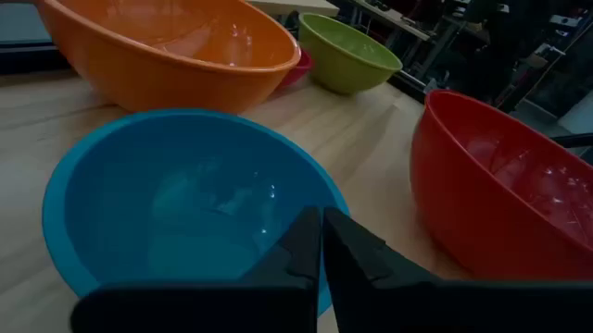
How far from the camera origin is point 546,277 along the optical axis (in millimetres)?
214

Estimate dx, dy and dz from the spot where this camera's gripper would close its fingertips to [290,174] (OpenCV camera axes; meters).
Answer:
(-0.016, -0.016, 0.107)

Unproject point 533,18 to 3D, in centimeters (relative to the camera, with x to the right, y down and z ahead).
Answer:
(34.1, -22.0, 43.2)

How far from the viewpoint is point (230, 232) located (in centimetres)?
21.5

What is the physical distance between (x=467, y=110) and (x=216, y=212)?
1.086 ft

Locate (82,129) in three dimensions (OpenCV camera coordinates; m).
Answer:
(-0.171, -0.031, 0.234)

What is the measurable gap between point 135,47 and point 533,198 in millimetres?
435

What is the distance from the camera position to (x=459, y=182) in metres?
0.25

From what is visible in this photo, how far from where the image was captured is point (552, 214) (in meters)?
0.34

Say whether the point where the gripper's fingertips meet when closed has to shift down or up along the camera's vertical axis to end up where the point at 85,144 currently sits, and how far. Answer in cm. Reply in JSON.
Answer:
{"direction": "up", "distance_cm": 3.1}

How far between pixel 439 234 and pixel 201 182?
0.22 m

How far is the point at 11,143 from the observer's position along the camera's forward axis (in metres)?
0.20

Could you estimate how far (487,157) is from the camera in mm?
384

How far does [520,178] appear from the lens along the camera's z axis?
37.4cm

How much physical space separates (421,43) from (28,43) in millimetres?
3741

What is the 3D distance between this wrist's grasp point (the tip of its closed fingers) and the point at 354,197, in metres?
0.20

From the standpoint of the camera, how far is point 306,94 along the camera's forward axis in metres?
0.45

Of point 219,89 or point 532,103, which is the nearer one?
point 219,89

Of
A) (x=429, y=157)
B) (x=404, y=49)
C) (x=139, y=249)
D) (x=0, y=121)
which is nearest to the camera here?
(x=139, y=249)

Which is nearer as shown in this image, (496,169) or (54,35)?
(54,35)

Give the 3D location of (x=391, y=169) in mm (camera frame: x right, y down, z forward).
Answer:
(118, 0, 382)

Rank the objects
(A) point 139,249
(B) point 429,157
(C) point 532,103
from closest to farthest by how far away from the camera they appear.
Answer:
(A) point 139,249
(B) point 429,157
(C) point 532,103

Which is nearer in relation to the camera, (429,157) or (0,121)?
(0,121)

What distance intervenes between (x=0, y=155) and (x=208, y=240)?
144mm

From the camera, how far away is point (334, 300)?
0.09 metres

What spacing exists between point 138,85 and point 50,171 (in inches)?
3.18

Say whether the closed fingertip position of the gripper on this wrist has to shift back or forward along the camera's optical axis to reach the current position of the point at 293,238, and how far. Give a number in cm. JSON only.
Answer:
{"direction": "back", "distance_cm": 3.2}
